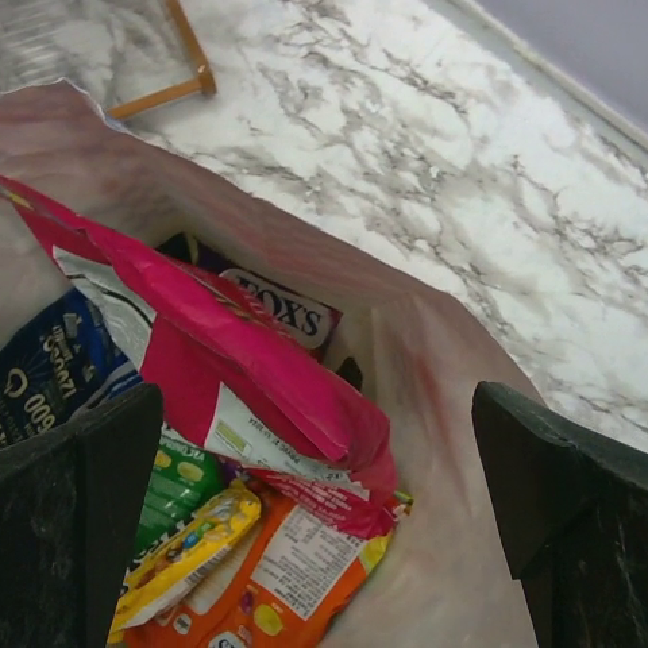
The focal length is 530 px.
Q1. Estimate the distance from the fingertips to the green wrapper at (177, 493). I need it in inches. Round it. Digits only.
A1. 10

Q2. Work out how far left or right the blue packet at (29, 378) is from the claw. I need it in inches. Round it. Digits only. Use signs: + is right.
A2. -6

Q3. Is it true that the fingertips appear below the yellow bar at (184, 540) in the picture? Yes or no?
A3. no

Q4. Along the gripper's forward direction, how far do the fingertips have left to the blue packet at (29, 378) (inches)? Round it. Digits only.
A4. 3

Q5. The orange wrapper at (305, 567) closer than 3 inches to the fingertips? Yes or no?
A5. no

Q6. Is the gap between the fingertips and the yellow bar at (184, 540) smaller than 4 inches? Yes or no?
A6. no

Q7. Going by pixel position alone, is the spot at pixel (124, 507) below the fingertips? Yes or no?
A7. yes

